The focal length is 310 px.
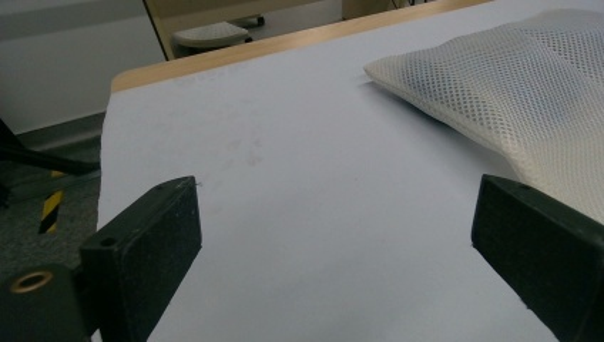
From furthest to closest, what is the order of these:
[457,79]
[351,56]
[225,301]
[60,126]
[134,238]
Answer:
[60,126]
[351,56]
[457,79]
[225,301]
[134,238]

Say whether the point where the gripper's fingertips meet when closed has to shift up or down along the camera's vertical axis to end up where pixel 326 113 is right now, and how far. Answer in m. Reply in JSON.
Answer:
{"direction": "up", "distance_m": 0.063}

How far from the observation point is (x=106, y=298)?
62 millimetres

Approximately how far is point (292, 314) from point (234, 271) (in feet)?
0.15

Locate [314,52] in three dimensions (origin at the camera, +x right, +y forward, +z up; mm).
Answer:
(15, 391, 151)

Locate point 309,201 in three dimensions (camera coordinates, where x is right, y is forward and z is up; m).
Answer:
(0.006, 0.223, -0.022)

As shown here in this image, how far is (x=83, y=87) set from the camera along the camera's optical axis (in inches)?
60.14

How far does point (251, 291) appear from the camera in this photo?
18.0 centimetres

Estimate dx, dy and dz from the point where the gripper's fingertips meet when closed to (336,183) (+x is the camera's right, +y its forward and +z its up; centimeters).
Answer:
(1.7, 12.0, -0.1)

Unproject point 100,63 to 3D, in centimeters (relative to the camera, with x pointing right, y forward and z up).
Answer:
(-97.8, 148.7, 52.3)

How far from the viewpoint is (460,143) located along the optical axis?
0.25 meters

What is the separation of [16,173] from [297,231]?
1.79 m

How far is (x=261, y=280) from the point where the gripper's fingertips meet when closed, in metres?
0.10

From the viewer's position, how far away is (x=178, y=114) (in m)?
0.32

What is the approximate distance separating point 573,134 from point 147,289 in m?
0.28

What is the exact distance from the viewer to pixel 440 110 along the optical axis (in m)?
0.25

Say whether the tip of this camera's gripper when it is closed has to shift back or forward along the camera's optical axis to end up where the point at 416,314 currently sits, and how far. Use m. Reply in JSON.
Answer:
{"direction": "forward", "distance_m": 0.050}

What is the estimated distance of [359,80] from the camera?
1.091 ft

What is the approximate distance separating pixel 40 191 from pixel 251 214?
155.8 centimetres

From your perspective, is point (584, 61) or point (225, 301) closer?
point (225, 301)

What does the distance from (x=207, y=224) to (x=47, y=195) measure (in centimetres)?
149.0

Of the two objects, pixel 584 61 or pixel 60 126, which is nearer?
pixel 584 61

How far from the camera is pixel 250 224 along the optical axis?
21.4 centimetres

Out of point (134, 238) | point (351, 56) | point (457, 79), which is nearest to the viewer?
point (134, 238)

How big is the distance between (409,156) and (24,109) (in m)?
1.92

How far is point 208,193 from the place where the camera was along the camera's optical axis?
0.777 ft
